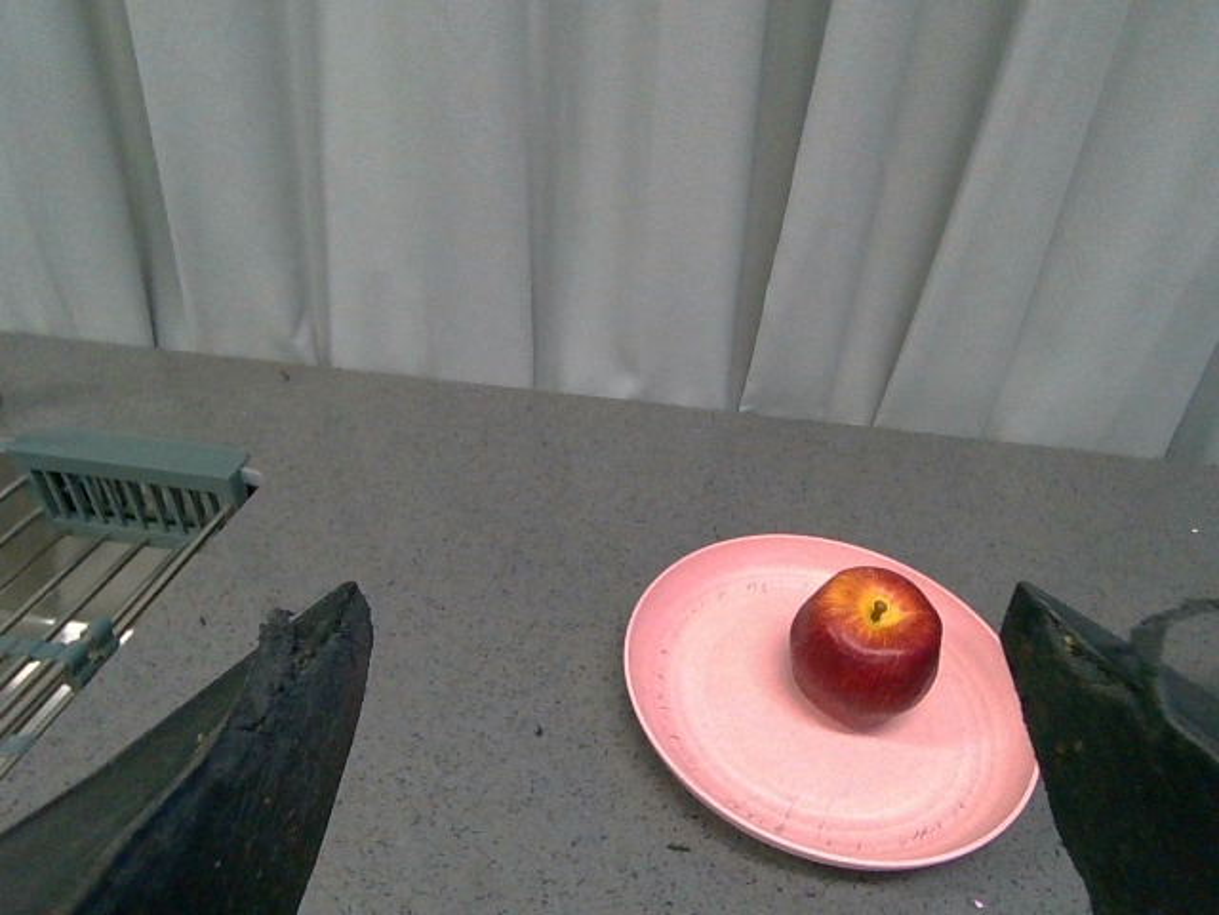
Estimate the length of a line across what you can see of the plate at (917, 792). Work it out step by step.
Actual size ≈ 22.3 cm
Opposite edges: (637, 604), (1027, 800)
Apparent size = √((1027 − 637)² + (800 − 604)²) = 436 px
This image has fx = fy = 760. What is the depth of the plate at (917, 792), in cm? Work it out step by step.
Depth = focal length × actual size / apparent size = 760 × 22.3 / 436 = 38.9 cm
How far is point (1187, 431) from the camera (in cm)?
69.4
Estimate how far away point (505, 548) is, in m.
0.543
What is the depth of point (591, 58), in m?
0.581
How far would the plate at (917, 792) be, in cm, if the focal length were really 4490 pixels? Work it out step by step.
Depth = focal length × actual size / apparent size = 4490 × 22.3 / 436 = 229.6 cm
